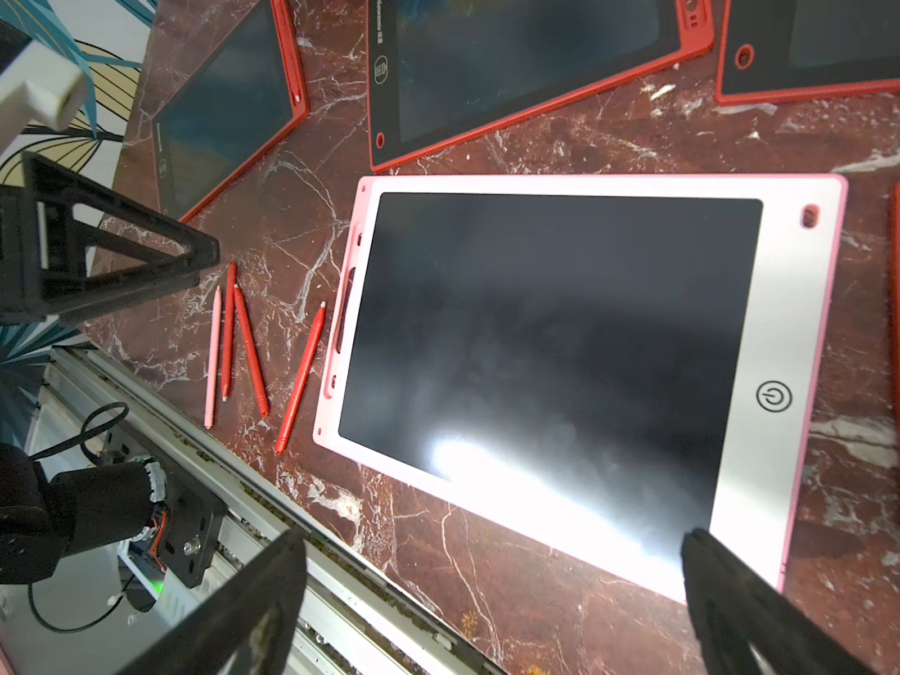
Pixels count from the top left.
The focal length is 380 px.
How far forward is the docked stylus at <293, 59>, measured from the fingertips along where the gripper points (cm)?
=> 33.1
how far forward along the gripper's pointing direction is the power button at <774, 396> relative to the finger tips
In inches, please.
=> 3.0
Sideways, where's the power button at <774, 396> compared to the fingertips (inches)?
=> 4.9 to the right
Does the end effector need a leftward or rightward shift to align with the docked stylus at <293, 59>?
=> left
